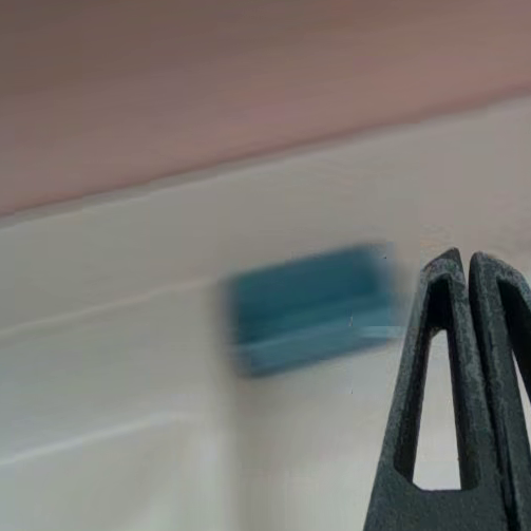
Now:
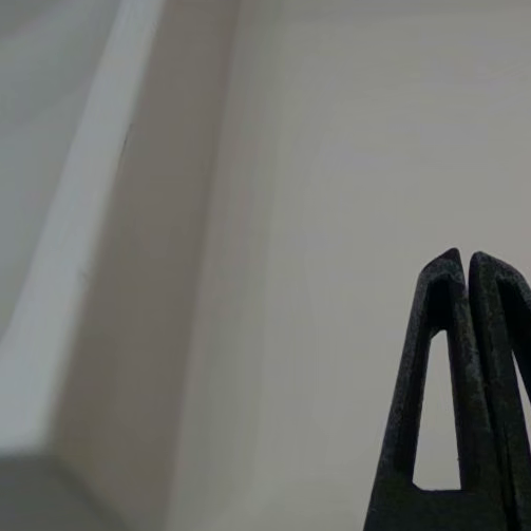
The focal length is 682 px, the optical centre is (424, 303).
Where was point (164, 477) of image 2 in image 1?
out of view
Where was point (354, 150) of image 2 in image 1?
out of view
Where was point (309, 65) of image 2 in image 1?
out of view
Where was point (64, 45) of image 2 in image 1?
out of view
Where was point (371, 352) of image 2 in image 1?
out of view
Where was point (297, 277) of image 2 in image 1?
out of view
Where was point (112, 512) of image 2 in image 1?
out of view
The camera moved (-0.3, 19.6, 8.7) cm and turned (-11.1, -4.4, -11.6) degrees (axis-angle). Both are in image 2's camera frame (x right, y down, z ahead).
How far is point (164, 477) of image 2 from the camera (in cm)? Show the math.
Match in image 1: out of view, so can't triangulate
Depth ≈ 20.8 cm
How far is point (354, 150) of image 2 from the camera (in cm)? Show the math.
Match in image 1: out of view, so can't triangulate
Depth ≈ 28.4 cm
